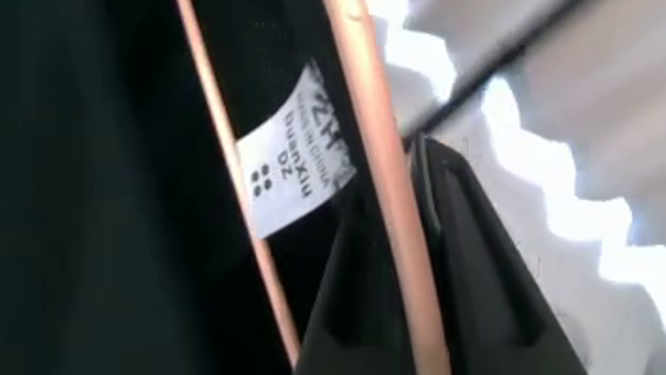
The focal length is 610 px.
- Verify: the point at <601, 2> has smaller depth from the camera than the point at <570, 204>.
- yes
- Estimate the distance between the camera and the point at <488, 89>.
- approx. 1.53m
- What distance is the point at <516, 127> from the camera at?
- approx. 1.53m
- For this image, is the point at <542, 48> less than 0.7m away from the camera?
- no
